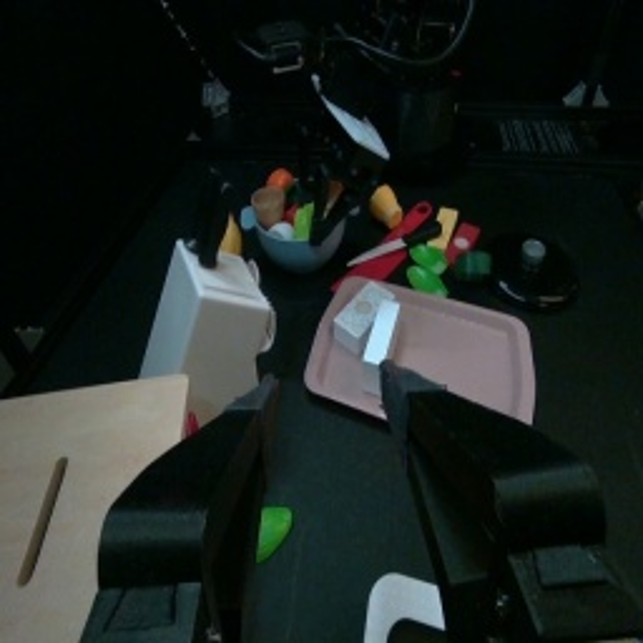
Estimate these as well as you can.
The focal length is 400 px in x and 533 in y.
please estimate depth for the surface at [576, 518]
2.8 inches.
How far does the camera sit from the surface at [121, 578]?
2.7 inches.
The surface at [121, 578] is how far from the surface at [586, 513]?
3.3 inches.
